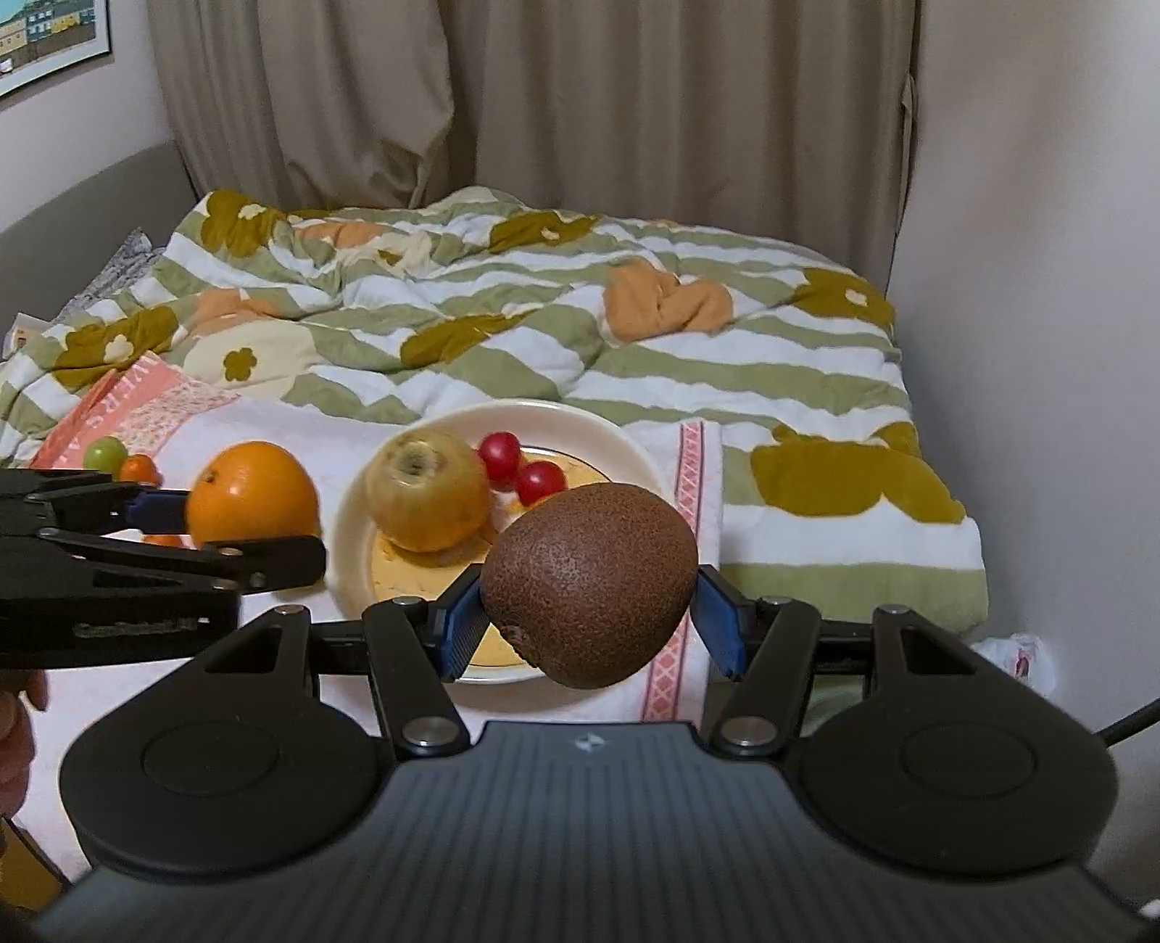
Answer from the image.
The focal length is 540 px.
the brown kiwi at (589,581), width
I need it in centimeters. 5 centimeters.
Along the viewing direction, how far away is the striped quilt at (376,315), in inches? 34 inches.
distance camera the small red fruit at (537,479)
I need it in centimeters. 32 centimeters.
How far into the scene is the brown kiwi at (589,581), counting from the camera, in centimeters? 12 centimeters.
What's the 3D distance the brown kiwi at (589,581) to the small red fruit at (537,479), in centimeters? 21 centimeters.
